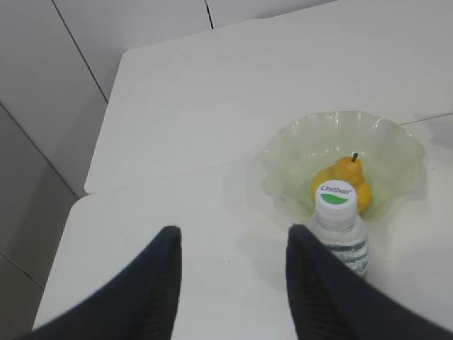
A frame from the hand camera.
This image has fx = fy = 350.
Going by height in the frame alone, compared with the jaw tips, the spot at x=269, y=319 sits lower.
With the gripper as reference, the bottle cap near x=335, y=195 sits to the right.
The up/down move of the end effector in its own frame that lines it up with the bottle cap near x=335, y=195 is 57 mm down.
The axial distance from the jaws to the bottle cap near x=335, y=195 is 154 mm.
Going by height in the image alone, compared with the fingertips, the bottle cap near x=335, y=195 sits higher.
